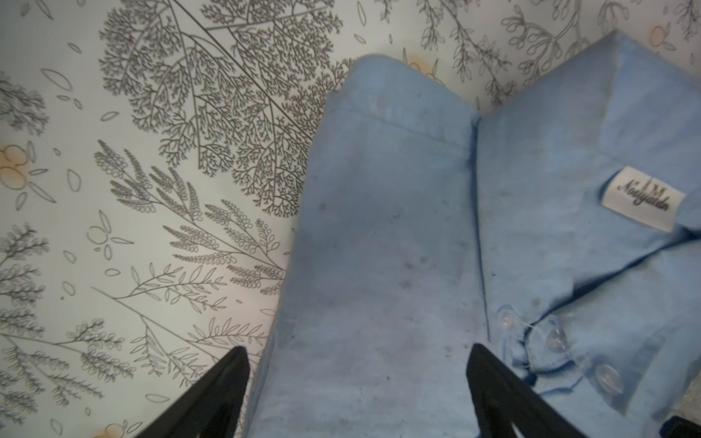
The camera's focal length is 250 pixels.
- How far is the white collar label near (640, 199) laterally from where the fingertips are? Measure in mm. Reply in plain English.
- Lining my fingers up with the white collar label near (640, 199) takes a sideways move of 132 millimeters right.
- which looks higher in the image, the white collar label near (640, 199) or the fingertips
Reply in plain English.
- The white collar label near (640, 199) is higher in the image.
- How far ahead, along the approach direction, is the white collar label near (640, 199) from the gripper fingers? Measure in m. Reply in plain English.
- The axial distance from the jaws to the white collar label near (640, 199) is 0.04 meters.
